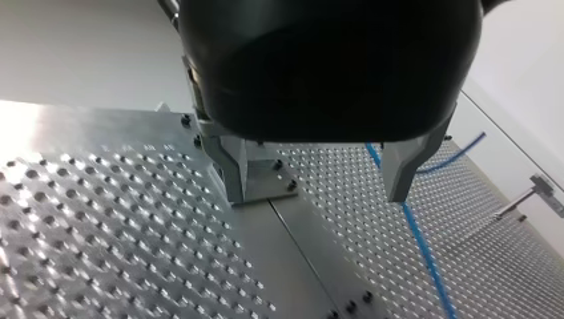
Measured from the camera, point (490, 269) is 24.0 in away.
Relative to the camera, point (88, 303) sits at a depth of 9.5 in.
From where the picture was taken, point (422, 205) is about 24.5 in away.
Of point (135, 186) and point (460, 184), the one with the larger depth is point (460, 184).
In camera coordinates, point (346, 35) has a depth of 2.8 in.
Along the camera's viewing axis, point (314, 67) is 3.0 in out.
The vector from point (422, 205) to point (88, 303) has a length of 19.7 in.
